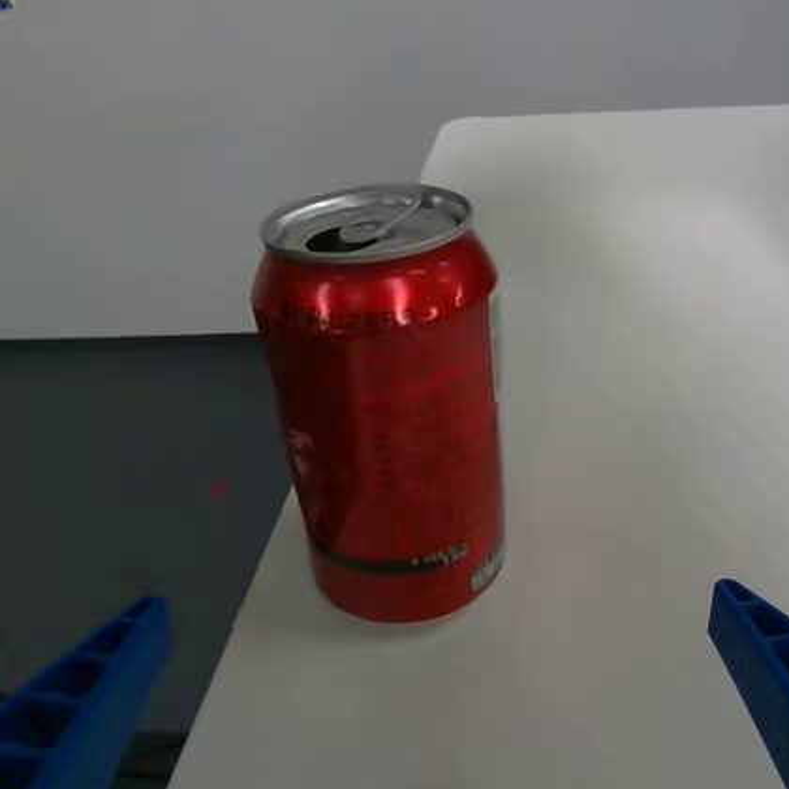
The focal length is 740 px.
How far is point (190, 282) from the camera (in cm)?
207.8
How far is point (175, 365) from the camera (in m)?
2.14
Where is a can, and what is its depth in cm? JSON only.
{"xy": [384, 342], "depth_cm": 17.9}
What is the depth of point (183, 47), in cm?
169.0
